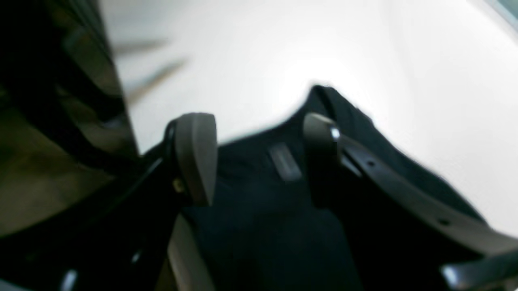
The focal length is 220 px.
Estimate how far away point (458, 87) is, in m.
0.295
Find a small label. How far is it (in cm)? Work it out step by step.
Pixel: (285, 161)
Opposite edges: (274, 144), (294, 180)
Size in pixels = sqrt((294 - 274)^2 + (180 - 144)^2) = 41 px
True size: about 4.6 cm
Distance from the camera = focal length * true size / size in pixels = 220 * 4.6 / 41 = 24.7 cm
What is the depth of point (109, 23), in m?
0.351
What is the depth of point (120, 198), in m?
0.063
